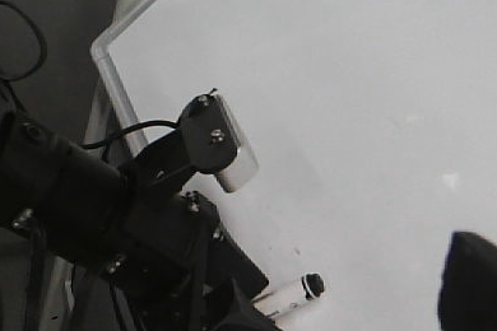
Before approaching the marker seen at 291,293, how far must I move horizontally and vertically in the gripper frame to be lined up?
5 centimeters right, 19 centimeters down.
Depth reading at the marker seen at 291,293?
41 centimeters.
